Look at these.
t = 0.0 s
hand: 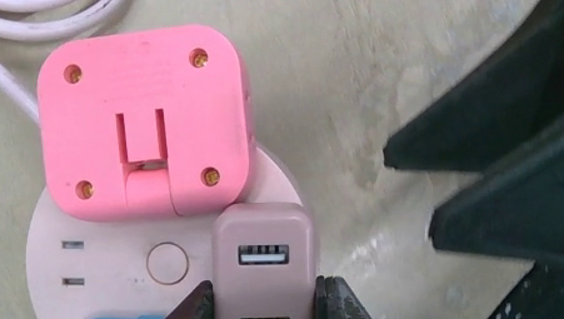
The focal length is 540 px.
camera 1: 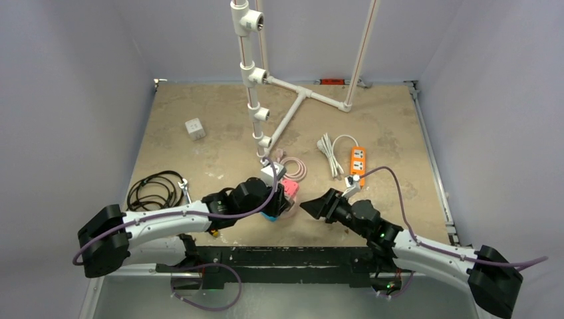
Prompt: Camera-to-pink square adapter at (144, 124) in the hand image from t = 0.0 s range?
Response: about 6.5 inches

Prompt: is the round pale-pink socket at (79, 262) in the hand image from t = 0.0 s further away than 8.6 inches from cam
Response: nope

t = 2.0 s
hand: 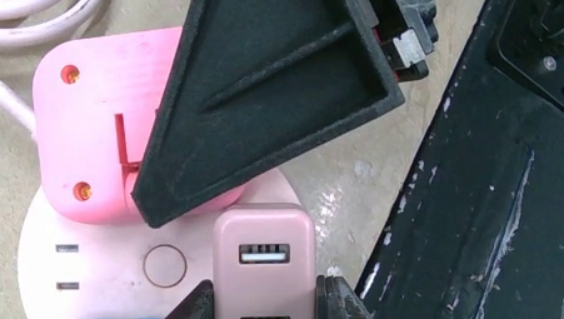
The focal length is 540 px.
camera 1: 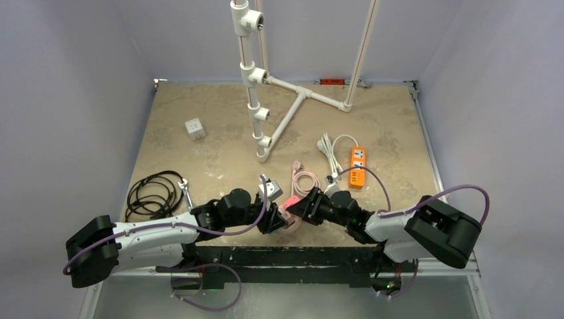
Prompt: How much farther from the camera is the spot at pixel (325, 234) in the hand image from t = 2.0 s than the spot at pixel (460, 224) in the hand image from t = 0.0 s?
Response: 4.5 inches

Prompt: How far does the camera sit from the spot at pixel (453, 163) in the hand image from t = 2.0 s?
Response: about 11.5 inches

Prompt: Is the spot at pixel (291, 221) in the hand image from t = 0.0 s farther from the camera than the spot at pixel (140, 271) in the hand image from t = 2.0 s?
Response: nope

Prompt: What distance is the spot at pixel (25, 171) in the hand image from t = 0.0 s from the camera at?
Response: about 8.6 inches

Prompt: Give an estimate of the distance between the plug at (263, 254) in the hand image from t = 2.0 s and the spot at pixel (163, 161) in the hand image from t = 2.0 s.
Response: about 1.6 inches

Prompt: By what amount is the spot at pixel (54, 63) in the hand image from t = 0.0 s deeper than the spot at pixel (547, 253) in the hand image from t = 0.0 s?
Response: about 1.0 inches

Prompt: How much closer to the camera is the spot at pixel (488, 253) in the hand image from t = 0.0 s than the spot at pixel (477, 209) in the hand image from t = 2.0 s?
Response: 5.6 inches

